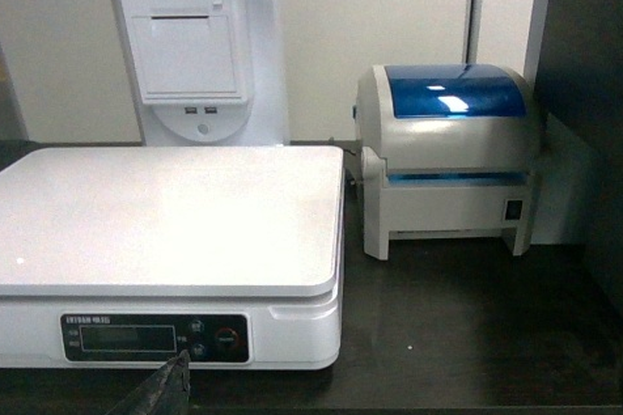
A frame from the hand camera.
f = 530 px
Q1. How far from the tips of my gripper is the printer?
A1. About 16.4 inches.

